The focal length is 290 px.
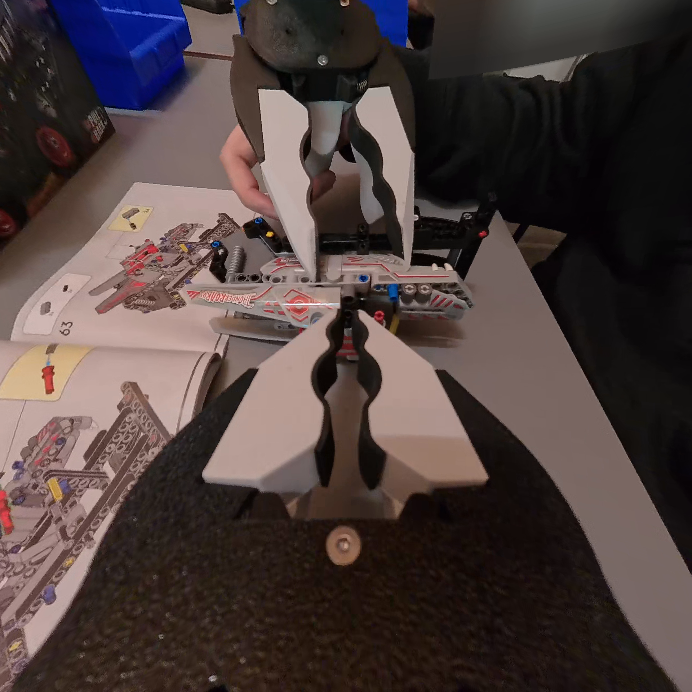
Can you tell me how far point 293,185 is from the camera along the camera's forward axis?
14.9 cm

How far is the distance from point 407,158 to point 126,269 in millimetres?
214

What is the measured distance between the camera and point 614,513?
158mm

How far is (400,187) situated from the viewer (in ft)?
0.522

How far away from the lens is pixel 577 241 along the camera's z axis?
0.934 ft

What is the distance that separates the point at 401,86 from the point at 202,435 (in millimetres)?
207

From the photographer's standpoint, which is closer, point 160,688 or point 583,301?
point 160,688

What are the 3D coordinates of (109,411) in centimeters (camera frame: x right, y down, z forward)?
(-12.0, 3.3, 14.7)

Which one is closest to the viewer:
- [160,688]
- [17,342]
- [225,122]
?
[160,688]

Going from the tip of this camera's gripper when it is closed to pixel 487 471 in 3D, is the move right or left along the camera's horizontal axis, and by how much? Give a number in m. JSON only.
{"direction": "right", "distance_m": 0.032}

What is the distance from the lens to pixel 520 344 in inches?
8.55

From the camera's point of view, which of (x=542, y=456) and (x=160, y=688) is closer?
(x=160, y=688)

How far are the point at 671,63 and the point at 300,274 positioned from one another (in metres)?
0.322

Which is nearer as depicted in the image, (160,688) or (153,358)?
(160,688)

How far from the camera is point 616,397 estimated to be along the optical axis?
7.77 inches

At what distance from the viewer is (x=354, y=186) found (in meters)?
0.318

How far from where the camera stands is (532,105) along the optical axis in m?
0.264

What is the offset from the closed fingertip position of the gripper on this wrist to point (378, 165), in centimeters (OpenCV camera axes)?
(1.9, -8.8, 1.2)

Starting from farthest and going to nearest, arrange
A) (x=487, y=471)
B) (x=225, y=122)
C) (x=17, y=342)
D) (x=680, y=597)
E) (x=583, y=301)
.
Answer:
(x=225, y=122)
(x=583, y=301)
(x=17, y=342)
(x=680, y=597)
(x=487, y=471)

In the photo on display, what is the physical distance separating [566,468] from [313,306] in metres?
0.173

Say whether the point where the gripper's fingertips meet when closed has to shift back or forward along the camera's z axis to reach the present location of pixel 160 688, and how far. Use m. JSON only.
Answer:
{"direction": "back", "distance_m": 0.116}

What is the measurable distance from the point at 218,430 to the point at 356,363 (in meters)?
0.127

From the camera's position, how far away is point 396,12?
1.567 feet

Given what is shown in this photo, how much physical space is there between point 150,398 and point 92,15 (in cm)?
41.9

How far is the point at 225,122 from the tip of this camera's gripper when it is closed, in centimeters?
38.6

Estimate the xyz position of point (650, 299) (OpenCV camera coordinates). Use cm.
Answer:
(21.8, -3.3, 20.8)

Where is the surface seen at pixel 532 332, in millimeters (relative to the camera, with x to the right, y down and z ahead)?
(144, -10, 224)
